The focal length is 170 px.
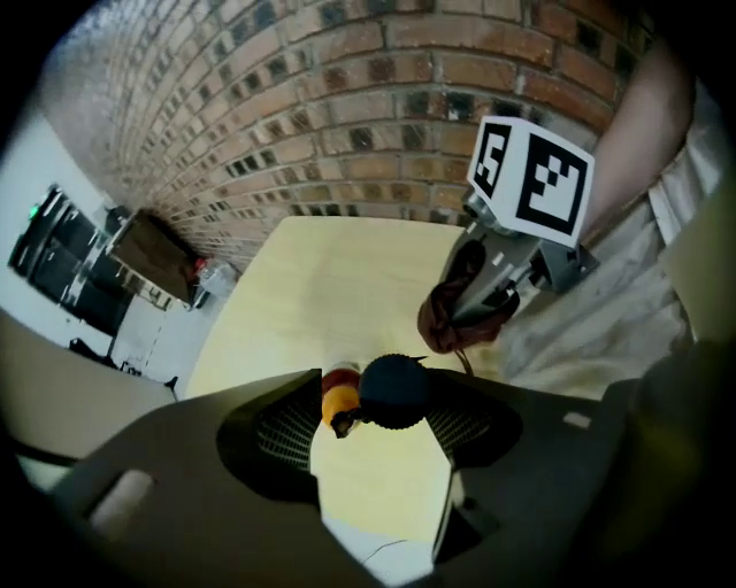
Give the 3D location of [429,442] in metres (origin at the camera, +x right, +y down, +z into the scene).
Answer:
(0.082, 0.216, 0.187)

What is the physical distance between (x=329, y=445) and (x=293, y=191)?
0.585 meters

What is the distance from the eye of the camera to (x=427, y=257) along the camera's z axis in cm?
35.2

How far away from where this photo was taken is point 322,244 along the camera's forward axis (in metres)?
0.420

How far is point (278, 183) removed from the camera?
41.7 centimetres

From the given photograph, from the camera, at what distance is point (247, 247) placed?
833mm

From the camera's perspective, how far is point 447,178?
0.984 feet

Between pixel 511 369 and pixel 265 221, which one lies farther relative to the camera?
pixel 265 221

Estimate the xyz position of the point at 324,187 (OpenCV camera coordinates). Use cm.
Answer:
(-11.8, -26.1, 40.2)

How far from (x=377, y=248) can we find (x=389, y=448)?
1.217 feet

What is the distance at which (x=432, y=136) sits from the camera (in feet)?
0.782

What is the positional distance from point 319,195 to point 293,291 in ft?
0.890

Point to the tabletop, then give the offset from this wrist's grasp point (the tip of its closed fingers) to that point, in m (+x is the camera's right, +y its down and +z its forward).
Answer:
(335, 286), offset (-0.080, -0.058, 0.238)

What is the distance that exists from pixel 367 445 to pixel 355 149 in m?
0.522

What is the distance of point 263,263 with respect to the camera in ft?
1.383

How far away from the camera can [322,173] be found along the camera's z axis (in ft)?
1.205

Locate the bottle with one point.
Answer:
(396, 392)

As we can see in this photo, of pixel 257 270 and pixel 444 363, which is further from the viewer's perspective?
pixel 257 270
